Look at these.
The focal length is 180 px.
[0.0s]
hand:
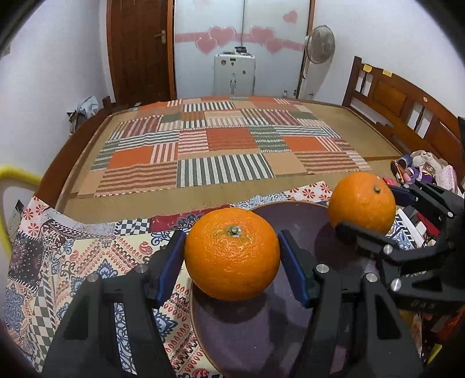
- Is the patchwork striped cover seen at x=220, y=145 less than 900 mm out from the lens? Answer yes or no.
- yes
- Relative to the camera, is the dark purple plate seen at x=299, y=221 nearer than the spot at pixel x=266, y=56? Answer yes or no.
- yes
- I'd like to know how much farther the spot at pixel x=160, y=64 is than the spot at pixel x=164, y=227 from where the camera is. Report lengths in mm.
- around 1385 mm
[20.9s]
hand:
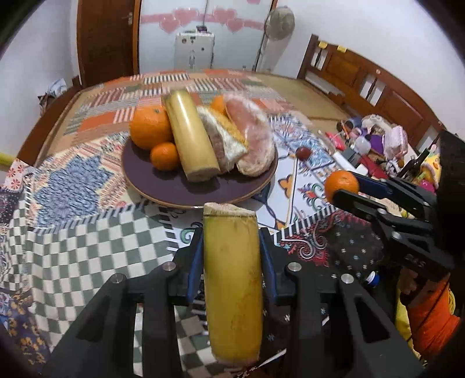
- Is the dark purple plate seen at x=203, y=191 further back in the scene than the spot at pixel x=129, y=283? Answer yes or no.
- yes
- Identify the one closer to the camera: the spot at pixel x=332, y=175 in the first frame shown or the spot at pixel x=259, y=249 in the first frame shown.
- the spot at pixel x=259, y=249 in the first frame shown
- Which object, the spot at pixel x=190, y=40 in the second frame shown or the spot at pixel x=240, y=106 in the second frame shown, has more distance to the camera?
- the spot at pixel x=190, y=40 in the second frame shown
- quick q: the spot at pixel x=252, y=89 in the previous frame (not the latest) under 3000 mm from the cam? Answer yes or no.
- yes
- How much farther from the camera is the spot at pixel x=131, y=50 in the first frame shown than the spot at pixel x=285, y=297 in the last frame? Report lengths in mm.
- 1443 mm
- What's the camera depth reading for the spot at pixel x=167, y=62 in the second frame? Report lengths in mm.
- around 1510 mm
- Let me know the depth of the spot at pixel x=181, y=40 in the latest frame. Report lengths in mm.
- around 1139 mm
